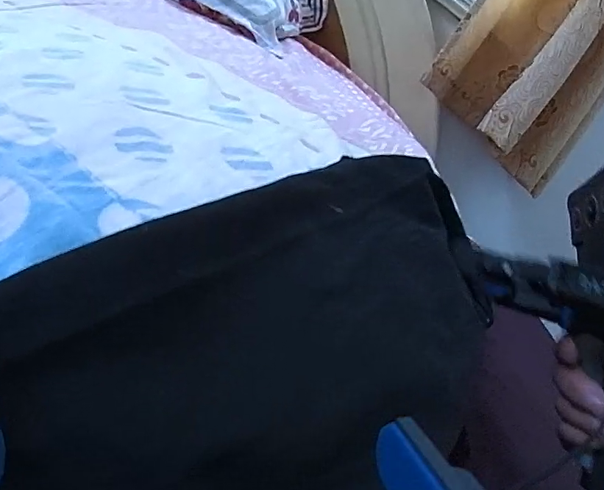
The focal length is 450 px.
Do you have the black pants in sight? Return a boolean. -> True
